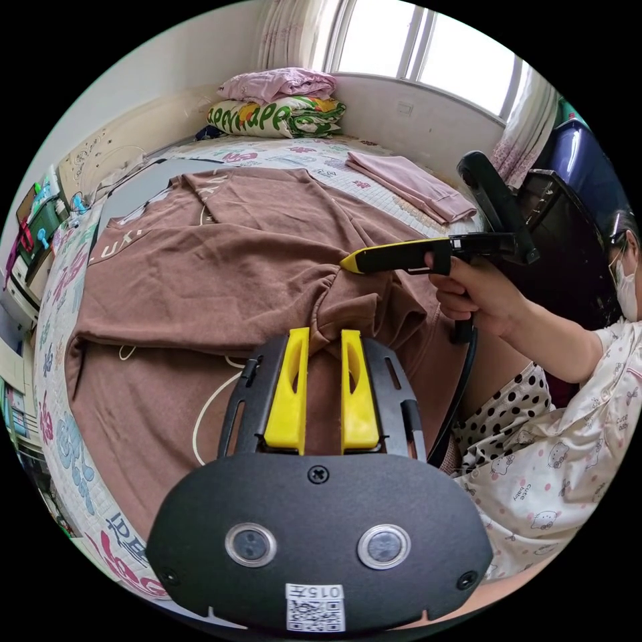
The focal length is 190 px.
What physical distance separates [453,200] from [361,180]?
467 millimetres

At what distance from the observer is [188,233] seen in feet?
1.103

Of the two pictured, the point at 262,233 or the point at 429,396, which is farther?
the point at 262,233

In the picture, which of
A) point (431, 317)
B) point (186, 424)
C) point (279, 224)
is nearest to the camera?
point (186, 424)

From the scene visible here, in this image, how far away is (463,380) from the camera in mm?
279

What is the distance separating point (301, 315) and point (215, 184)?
611mm

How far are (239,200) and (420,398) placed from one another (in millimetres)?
622

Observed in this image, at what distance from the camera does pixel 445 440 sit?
1.409ft

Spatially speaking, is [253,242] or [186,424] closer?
[186,424]

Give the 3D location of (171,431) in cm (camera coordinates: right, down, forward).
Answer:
(-21.5, 14.5, 19.0)

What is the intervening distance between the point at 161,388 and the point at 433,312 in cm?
47.2

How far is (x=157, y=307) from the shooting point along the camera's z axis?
260 millimetres

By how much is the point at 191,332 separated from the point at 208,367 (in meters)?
0.058

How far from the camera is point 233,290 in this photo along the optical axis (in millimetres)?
295

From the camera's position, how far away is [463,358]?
0.906ft

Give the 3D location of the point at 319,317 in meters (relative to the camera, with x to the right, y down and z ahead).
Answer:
(-0.004, -0.014, 0.260)

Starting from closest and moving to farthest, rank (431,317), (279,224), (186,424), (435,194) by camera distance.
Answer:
1. (186,424)
2. (431,317)
3. (279,224)
4. (435,194)

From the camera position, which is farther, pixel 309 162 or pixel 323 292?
pixel 309 162

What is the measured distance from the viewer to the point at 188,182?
18.62 inches

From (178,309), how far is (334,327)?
266mm

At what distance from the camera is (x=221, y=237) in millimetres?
332

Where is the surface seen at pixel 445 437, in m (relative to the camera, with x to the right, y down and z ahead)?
(0.365, 0.327, 0.437)

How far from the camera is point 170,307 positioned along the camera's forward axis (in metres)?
0.265
